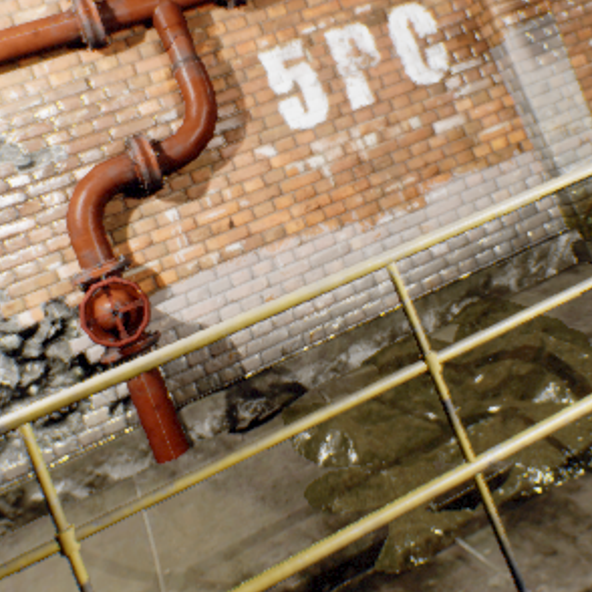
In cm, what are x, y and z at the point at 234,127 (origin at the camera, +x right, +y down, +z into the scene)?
(-43, -117, 429)

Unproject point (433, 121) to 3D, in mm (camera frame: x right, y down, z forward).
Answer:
(1010, -1311, 4688)

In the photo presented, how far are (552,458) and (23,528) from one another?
114 inches

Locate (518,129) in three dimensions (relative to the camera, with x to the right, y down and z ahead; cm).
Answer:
(168, -129, 487)

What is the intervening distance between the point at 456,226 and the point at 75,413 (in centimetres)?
282

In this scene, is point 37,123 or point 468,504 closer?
point 468,504

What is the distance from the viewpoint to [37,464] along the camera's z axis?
191cm

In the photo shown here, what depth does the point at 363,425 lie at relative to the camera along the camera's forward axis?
379cm

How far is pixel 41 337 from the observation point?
4.00 meters

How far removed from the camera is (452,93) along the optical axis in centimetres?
472

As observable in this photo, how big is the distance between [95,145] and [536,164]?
325 cm

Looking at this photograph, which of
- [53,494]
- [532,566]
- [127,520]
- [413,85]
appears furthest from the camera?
[413,85]

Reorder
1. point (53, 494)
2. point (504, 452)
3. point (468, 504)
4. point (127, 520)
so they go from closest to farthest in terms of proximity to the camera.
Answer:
point (53, 494), point (504, 452), point (468, 504), point (127, 520)

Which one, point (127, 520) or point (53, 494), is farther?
point (127, 520)

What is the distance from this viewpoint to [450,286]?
4621 mm

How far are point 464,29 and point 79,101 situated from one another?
114 inches

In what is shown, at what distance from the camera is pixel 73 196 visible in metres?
3.90

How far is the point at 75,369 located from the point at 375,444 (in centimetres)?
188

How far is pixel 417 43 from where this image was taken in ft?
15.2

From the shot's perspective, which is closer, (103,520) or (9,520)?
(103,520)

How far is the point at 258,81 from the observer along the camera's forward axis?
170 inches

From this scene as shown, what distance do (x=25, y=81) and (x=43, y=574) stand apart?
289 centimetres

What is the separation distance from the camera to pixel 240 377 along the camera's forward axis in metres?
4.34
